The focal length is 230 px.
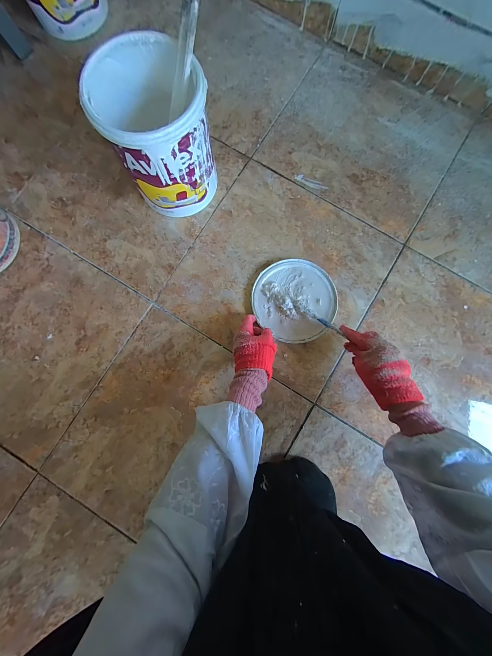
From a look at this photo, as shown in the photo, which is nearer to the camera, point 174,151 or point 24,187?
point 174,151

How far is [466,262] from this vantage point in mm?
497

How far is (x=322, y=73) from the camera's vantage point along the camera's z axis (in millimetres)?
551

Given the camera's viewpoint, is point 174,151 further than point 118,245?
No

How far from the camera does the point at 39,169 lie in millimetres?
527

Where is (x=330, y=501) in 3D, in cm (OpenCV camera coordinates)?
(15.6, 32.0, 41.9)

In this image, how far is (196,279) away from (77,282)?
262 millimetres

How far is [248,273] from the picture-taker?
0.496 metres

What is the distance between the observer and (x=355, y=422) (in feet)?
1.516

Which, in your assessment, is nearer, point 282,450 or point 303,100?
point 282,450

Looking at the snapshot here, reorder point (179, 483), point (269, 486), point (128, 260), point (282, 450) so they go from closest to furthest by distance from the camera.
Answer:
point (179, 483), point (269, 486), point (282, 450), point (128, 260)

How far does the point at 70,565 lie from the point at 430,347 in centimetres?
83.6

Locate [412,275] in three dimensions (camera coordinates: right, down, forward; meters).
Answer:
(0.363, -0.115, 0.495)

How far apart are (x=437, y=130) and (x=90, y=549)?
1165 millimetres

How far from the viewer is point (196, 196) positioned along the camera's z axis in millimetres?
466

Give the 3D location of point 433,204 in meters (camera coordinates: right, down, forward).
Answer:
(0.422, -0.278, 0.511)

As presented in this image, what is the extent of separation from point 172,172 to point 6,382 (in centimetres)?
54.0

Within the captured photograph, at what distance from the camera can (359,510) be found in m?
0.442

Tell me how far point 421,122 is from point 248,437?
2.556 feet

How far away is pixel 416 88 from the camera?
54.2 cm

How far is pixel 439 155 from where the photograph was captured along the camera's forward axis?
524mm

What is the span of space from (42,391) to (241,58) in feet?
2.930

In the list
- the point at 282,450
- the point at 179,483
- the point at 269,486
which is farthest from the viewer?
the point at 282,450
